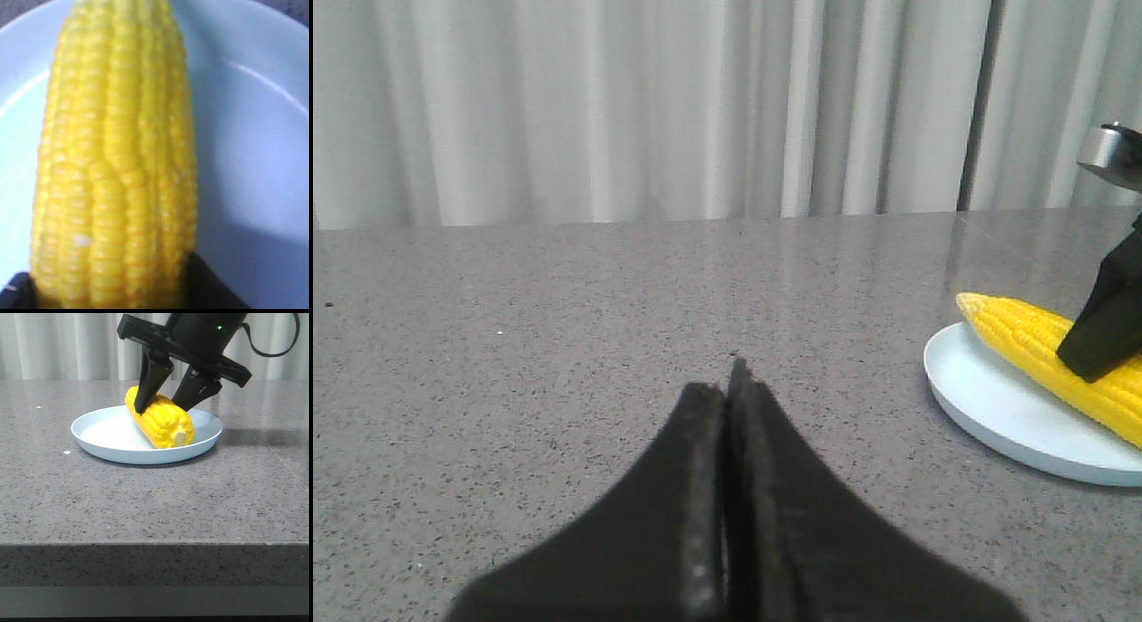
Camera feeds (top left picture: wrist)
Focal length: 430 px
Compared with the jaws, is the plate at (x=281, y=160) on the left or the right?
right

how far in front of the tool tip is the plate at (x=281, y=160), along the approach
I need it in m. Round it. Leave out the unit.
0.03

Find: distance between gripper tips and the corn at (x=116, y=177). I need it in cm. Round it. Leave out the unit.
4

